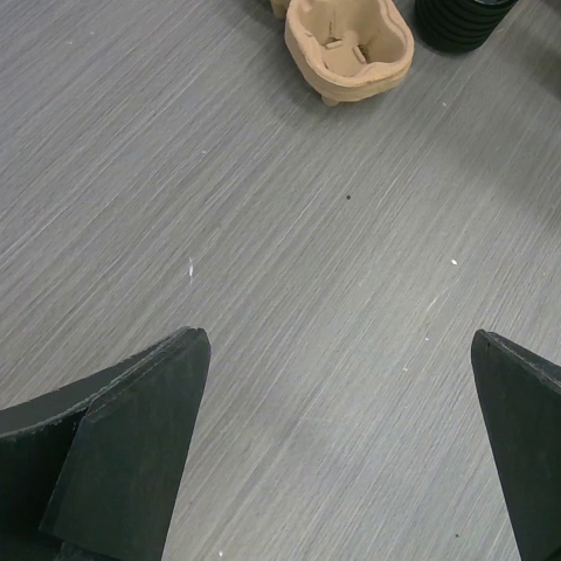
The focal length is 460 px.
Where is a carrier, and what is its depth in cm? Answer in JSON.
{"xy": [348, 47], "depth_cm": 44.8}
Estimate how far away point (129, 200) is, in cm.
39.2
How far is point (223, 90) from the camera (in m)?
0.435
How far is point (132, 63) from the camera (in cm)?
42.2
